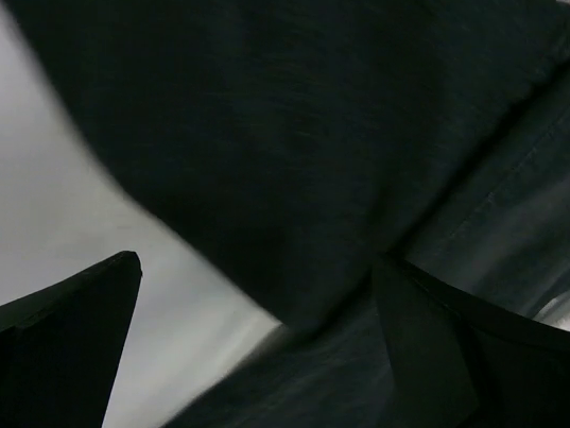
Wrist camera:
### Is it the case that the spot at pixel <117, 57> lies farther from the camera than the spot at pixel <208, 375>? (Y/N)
N

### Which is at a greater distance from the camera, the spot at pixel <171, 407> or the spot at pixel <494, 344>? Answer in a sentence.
Of the pair the spot at pixel <171, 407> and the spot at pixel <494, 344>, the one farther out is the spot at pixel <171, 407>.

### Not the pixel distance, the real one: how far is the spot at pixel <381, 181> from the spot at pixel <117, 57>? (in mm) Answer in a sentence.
The estimated distance from the spot at pixel <117, 57> to the spot at pixel <381, 181> is 130 millimetres.

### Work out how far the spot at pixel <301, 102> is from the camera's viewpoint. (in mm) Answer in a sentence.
The scene depth at the spot at pixel <301, 102> is 180 millimetres.

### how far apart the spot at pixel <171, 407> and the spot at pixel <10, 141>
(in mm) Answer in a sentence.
The distance separating the spot at pixel <171, 407> and the spot at pixel <10, 141> is roughly 173 millimetres.

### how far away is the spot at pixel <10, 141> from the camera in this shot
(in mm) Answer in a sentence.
The z-distance from the camera to the spot at pixel <10, 141> is 154 millimetres.

